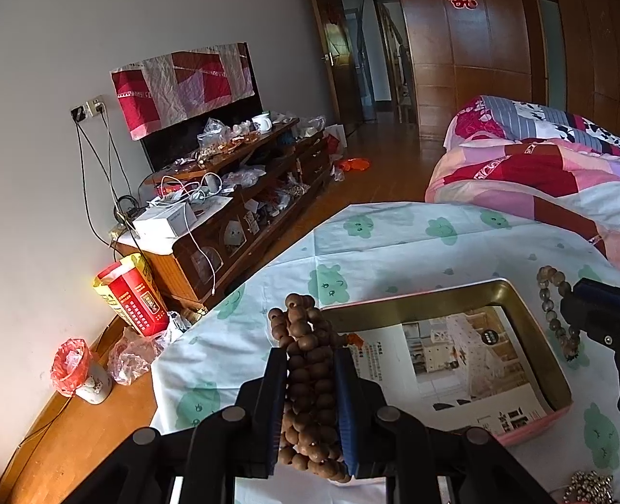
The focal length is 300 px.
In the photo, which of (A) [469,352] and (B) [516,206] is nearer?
(A) [469,352]

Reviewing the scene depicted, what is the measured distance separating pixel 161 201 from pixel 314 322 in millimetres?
1259

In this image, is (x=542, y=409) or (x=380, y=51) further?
(x=380, y=51)

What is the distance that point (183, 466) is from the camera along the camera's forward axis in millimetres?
55

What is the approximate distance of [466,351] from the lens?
243 millimetres

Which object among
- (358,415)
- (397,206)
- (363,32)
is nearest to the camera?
(358,415)

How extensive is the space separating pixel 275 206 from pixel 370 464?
1.61 metres

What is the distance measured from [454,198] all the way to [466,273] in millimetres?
425

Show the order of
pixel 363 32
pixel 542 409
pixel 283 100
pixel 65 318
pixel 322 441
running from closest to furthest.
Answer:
1. pixel 322 441
2. pixel 542 409
3. pixel 65 318
4. pixel 283 100
5. pixel 363 32

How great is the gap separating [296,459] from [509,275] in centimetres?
33.1

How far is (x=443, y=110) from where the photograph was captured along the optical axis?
2517 millimetres

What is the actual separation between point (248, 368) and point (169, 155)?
1319mm

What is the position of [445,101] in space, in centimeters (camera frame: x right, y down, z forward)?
(133.1, -151.6, 244.9)

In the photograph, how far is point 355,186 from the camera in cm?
204.9

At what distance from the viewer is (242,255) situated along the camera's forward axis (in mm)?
1355

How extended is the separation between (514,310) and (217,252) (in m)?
1.14

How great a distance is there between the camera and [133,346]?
1.01 meters

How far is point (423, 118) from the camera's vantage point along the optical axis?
270.1 centimetres

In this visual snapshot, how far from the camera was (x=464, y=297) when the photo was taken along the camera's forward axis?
263 millimetres

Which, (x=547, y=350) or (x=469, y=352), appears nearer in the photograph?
(x=547, y=350)

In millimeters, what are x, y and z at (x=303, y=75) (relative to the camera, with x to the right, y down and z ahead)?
(-52, -1601, 2348)

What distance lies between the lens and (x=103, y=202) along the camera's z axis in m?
1.10

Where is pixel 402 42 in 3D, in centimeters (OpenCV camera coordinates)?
(112.8, -260.6, 285.1)
